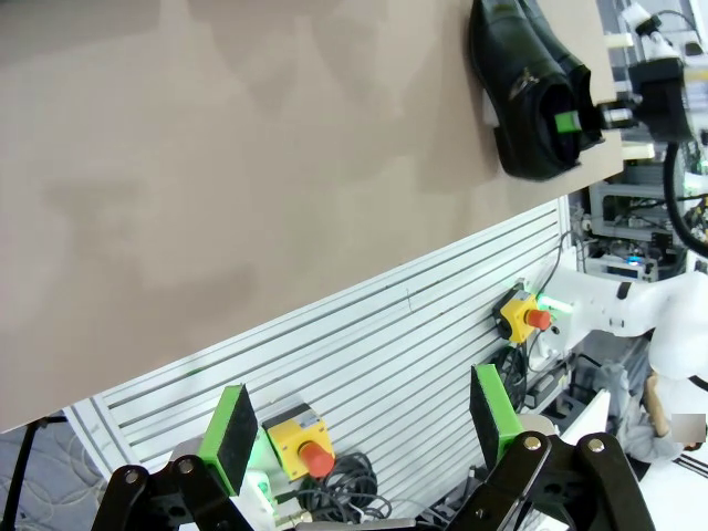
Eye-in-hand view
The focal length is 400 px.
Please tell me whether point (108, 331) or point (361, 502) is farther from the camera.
It's point (361, 502).

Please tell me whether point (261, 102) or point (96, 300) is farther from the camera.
It's point (261, 102).

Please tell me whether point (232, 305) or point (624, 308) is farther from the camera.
It's point (624, 308).

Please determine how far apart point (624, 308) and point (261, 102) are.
About 73.5 cm, straight-line.

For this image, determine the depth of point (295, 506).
Around 53.4 cm.

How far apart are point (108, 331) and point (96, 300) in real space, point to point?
It's about 2.8 cm.

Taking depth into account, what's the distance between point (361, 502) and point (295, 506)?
They're about 14.5 cm apart.

